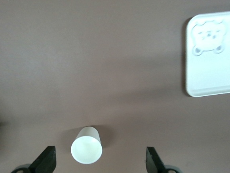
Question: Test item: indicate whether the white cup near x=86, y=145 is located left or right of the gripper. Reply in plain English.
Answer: With the gripper as reference, the white cup near x=86, y=145 sits to the left.

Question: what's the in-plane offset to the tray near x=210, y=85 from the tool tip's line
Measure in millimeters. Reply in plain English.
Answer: Pointing the fingers straight at the tray near x=210, y=85 calls for a shift of 305 mm right and 71 mm up.

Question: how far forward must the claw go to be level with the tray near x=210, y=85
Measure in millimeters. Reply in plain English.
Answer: The along-axis distance from the fingertips to the tray near x=210, y=85 works out to 293 mm.

